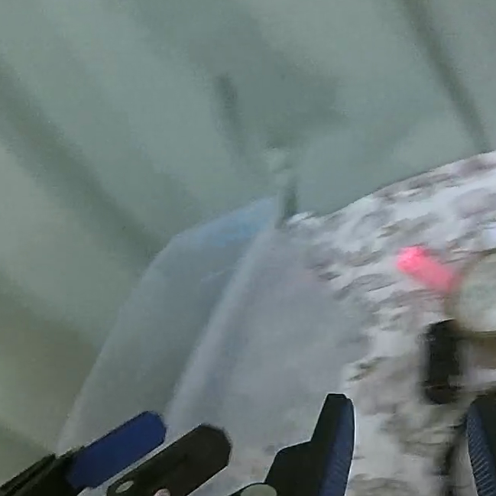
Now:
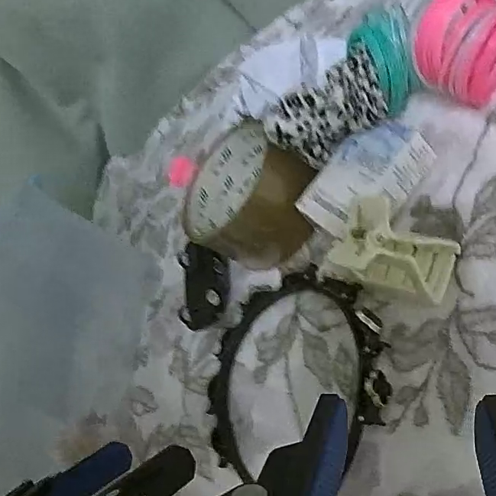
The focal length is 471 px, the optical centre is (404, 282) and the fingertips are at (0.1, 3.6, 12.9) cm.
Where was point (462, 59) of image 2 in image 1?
out of view
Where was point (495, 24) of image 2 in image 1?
out of view
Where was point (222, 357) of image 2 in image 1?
[456, 431]
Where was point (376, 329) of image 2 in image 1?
out of view
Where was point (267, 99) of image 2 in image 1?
out of view
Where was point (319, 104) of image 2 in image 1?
out of view
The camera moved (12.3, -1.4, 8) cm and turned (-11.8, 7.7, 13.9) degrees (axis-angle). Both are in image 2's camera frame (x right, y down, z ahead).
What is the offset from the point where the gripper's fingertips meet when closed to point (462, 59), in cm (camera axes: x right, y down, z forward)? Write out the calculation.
In image 1: out of view, so can't triangulate
Depth ≈ 20.6 cm
Right of the camera ≈ 2.8 cm
Down from the camera ≈ -10.7 cm
From the fingertips = (right, down, depth) - fingertips = (2.8, -10.7, 20.6) - (0.1, 3.6, 12.9) = (2.7, -14.3, 7.7) cm
Between the fingers? no
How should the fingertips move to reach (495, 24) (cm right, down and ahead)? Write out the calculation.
In image 1: out of view, so can't triangulate
Depth ≈ 19.5 cm
Right of the camera ≈ 4.3 cm
Down from the camera ≈ -12.1 cm
From the fingertips = (right, down, depth) - fingertips = (4.3, -12.1, 19.5) - (0.1, 3.6, 12.9) = (4.2, -15.7, 6.6) cm
Between the fingers? no
